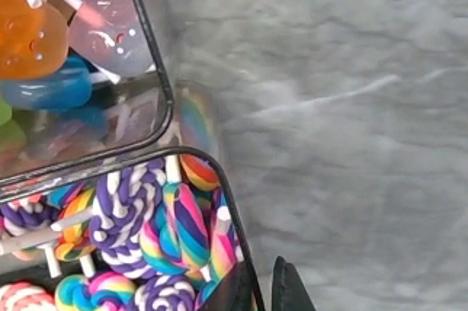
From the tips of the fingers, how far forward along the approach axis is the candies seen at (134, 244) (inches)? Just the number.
0.7
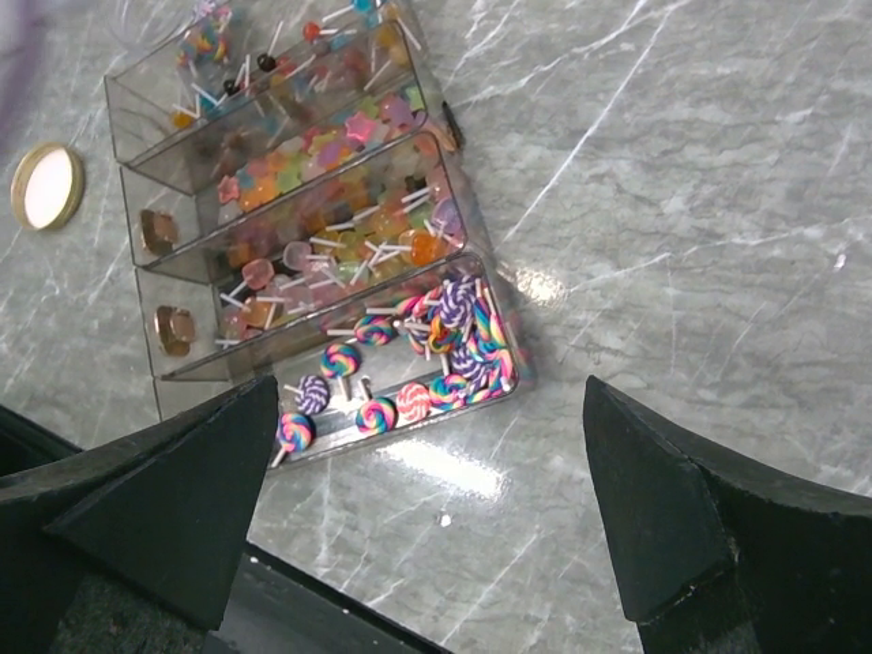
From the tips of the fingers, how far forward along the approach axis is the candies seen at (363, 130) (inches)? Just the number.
10.4
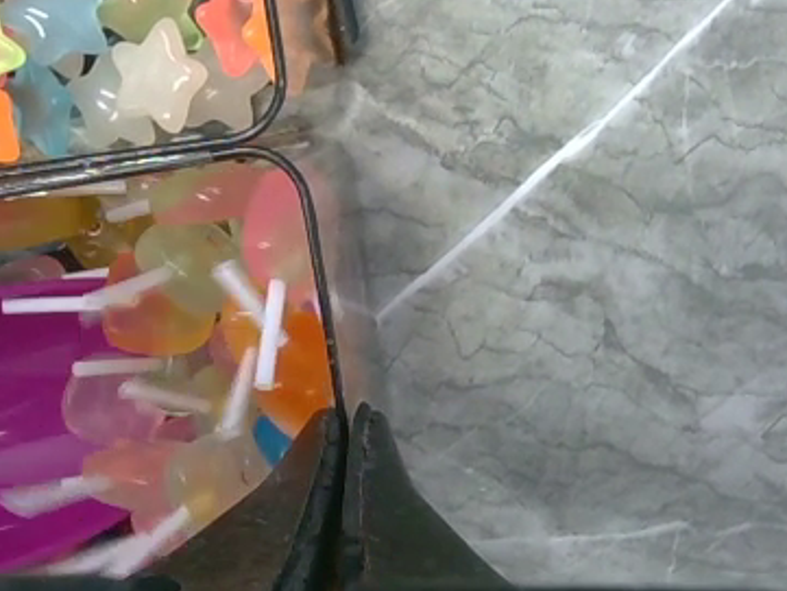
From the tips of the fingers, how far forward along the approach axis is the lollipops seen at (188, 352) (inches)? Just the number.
0.9
